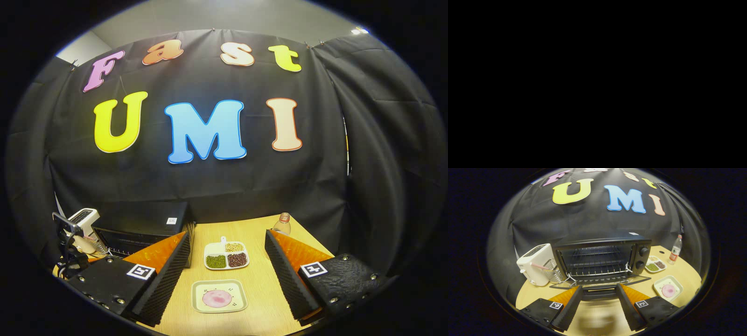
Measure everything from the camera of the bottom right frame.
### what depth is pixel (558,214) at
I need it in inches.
15.7in

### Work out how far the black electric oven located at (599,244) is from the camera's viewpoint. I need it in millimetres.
209mm

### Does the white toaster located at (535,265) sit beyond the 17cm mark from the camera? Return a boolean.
True

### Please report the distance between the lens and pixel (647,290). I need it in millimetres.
213mm

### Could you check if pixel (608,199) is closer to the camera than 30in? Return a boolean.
True

